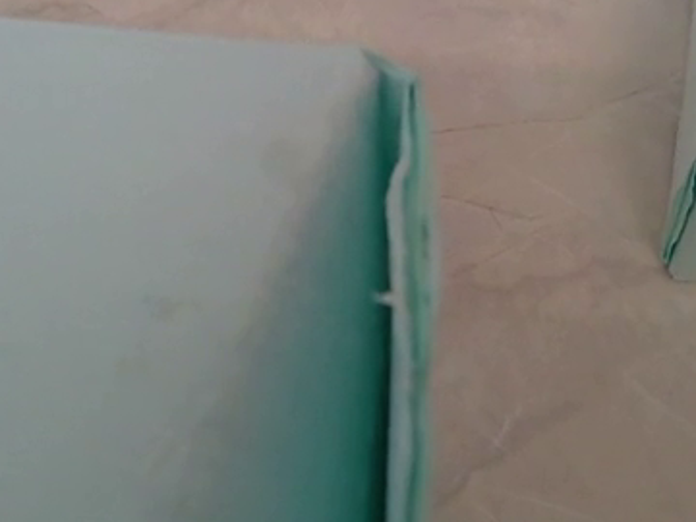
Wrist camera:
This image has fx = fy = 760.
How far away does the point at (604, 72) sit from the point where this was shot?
17.6 centimetres

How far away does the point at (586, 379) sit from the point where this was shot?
14.5 centimetres

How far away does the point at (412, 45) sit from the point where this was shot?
18.8 centimetres

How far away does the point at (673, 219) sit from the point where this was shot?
13.9 centimetres

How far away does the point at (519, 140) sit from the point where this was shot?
17.2 centimetres

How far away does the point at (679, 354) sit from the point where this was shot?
14.4 centimetres

